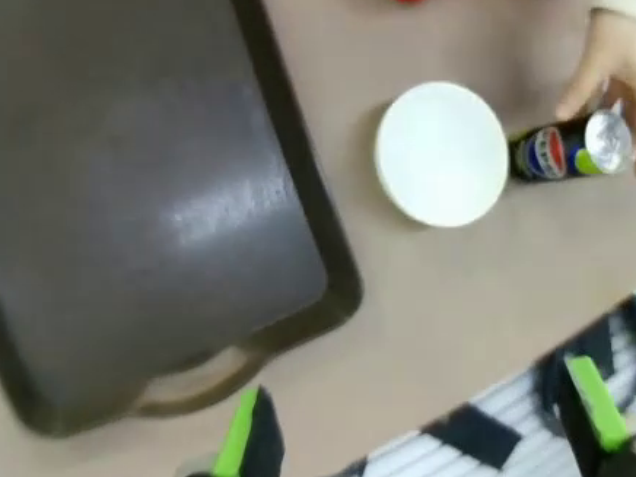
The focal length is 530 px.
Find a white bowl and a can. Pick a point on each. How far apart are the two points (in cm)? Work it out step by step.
White bowl: pixel (442, 152), depth ≈ 41.2 cm
Can: pixel (591, 145), depth ≈ 37.9 cm
Offset across the image ≈ 11.1 cm
Depth offset = 41.2 − 37.9 = 3.3 cm
Total distance = √(offset across the image² + depth offset²) = √(11.1² + 3.3²) = 11.6 cm
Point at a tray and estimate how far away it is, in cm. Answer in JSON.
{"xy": [140, 223], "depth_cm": 35.4}
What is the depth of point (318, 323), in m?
0.385
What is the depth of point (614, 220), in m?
0.533
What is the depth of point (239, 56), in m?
0.392
